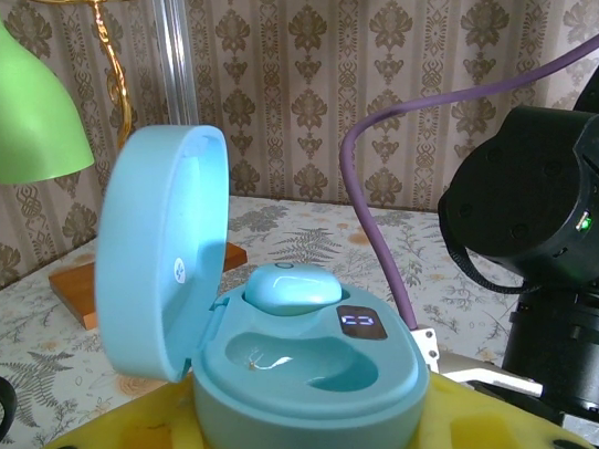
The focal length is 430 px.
Input: The point at (336, 429): more than 3 cm from the lens or not?
Output: yes
Input: The turquoise charging case near (302, 415): more than 3 cm from the lens or not?
Output: yes
Input: The point at (435, 142): more than 100 cm from the lens or not?
Output: no
Input: The point at (114, 301): more than 9 cm from the lens or not?
Output: no
Input: The point at (450, 208): more than 10 cm from the lens or not?
Output: yes
Input: The point at (407, 363): more than 10 cm from the lens or not?
Output: no
Input: The point at (466, 41) is less than 100 cm from camera, true?
Output: yes
